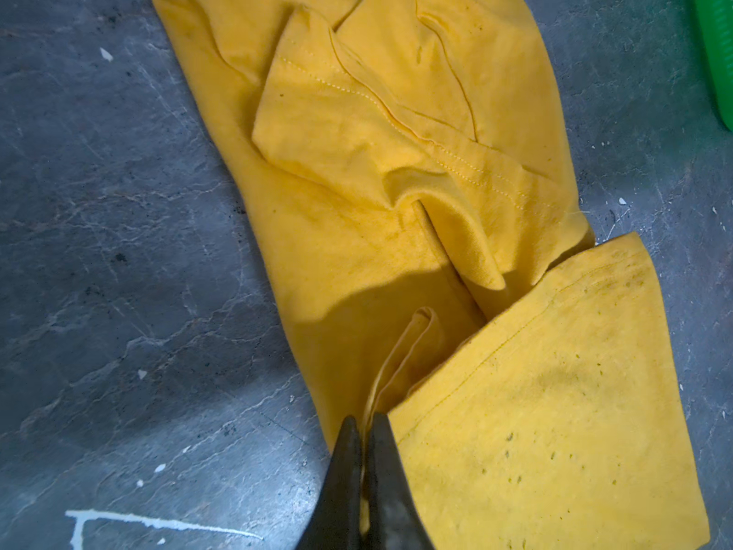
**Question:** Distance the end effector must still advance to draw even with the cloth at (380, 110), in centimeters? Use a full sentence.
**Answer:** Moving straight along its axis, the tool tip reaches the level of the cloth at (380, 110) after 10.1 cm.

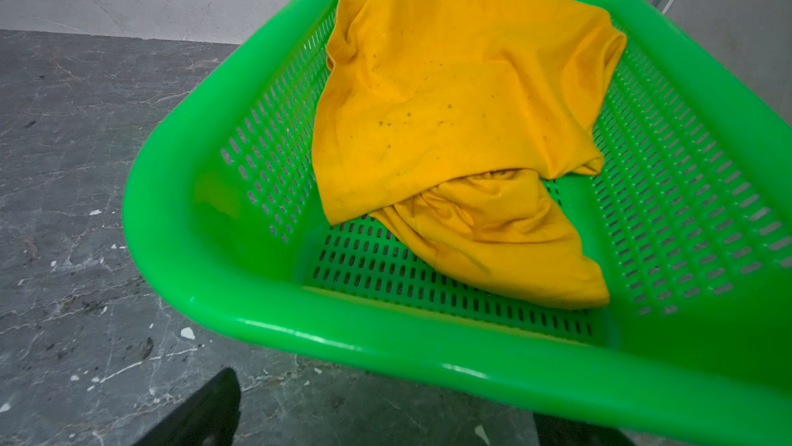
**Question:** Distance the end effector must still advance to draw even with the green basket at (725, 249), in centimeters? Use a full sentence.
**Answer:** Moving straight along its axis, the tool tip reaches the level of the green basket at (725, 249) after 4.4 cm.

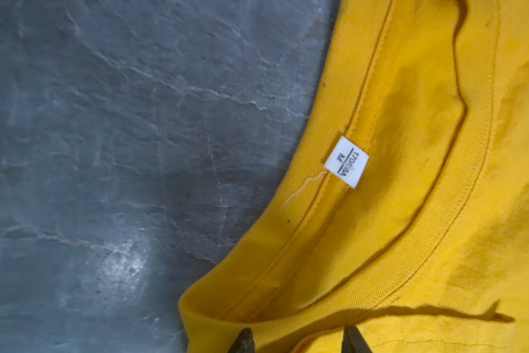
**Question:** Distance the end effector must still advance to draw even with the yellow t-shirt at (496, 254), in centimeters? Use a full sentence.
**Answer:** Moving straight along its axis, the tool tip reaches the level of the yellow t-shirt at (496, 254) after 5.1 cm.

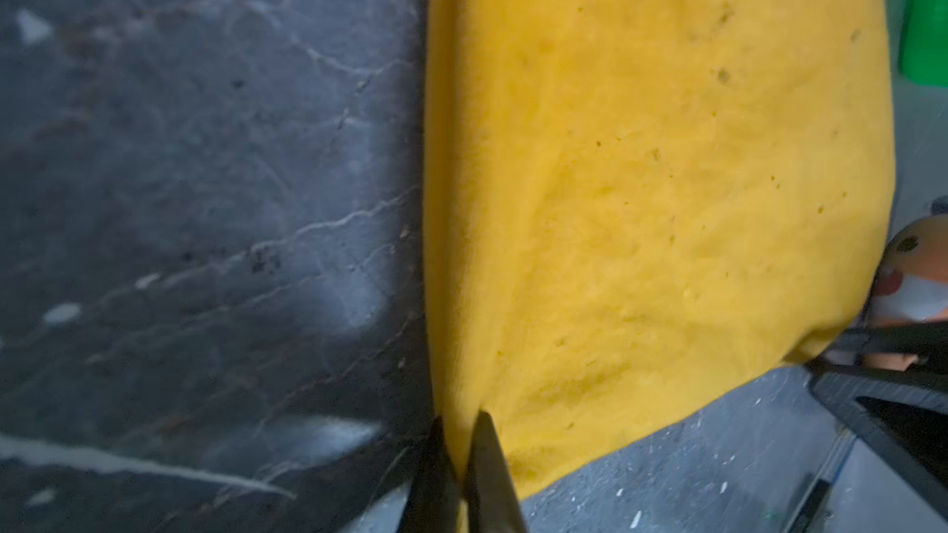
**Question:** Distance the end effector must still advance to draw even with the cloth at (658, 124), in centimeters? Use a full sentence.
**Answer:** Moving straight along its axis, the tool tip reaches the level of the cloth at (658, 124) after 3.7 cm.

